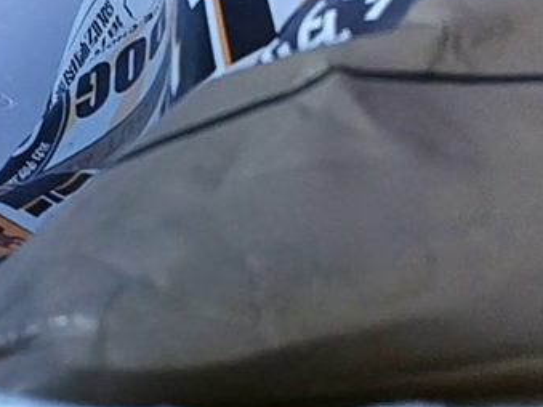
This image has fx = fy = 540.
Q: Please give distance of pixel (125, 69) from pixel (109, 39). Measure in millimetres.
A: 42 millimetres
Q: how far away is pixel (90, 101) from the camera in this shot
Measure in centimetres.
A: 19.6 centimetres
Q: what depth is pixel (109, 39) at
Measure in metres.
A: 0.230 metres
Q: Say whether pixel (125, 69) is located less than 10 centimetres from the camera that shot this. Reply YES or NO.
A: NO
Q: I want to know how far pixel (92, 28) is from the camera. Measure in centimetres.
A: 24.3 centimetres
